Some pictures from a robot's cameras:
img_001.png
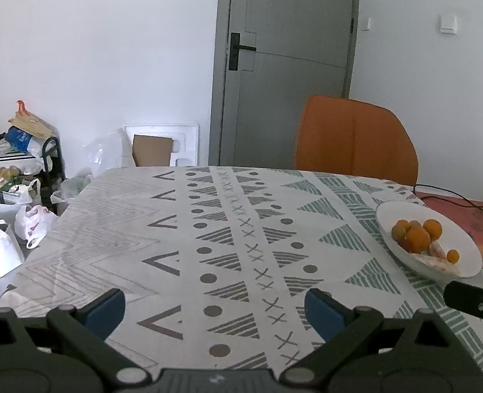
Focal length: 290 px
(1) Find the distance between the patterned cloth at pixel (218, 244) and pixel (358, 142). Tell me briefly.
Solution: It's about 73.6 centimetres.
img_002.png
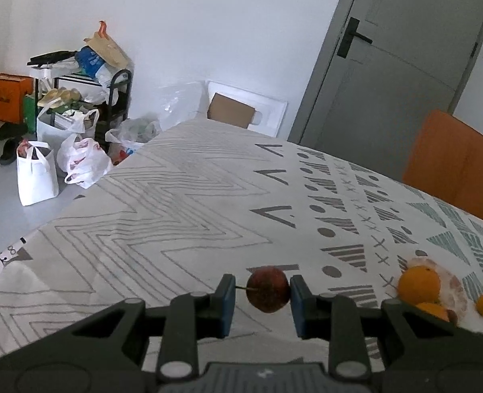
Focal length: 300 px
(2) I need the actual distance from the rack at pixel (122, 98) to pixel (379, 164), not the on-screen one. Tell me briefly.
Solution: approx 161.7 centimetres
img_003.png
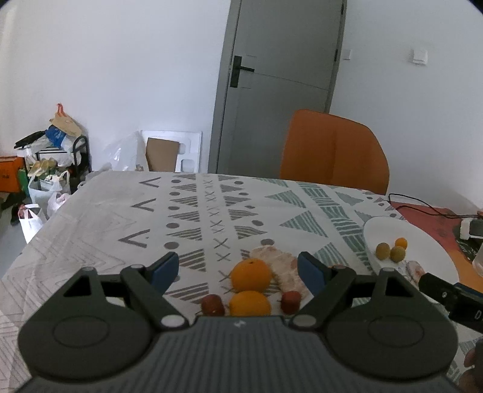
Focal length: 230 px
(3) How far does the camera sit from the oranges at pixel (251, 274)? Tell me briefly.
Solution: 22.0 centimetres, roughly.
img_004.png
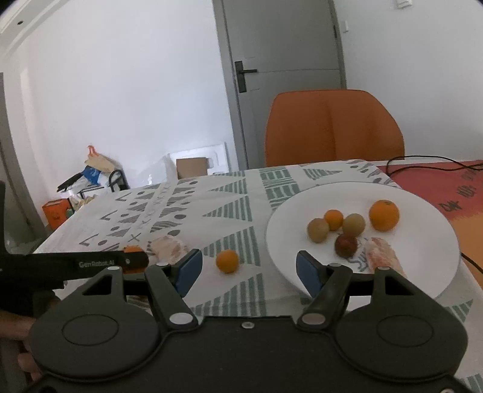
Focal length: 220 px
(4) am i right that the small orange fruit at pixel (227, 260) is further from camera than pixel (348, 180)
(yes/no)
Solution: No
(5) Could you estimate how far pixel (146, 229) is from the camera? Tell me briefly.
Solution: Looks like 31.3 centimetres.
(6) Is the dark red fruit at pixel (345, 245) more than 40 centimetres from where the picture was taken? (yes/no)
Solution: No
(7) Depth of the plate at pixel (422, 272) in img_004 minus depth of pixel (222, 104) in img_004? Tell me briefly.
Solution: Close to -138.2 centimetres.
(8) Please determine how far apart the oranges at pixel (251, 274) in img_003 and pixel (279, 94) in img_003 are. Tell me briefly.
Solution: They're about 159.2 centimetres apart.
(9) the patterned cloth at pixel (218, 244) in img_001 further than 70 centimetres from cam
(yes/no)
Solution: No
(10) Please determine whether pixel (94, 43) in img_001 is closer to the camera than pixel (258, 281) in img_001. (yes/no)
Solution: No
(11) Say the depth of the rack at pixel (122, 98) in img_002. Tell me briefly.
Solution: Looks like 162.8 centimetres.
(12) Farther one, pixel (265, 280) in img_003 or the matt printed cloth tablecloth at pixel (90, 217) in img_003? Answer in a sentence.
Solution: It would be the matt printed cloth tablecloth at pixel (90, 217) in img_003.
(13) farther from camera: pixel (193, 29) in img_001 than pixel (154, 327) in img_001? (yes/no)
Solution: Yes
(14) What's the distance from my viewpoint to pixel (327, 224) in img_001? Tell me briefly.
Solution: About 43.4 centimetres from the camera.
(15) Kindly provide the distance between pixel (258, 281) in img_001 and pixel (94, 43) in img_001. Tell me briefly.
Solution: Estimated: 175.6 centimetres.
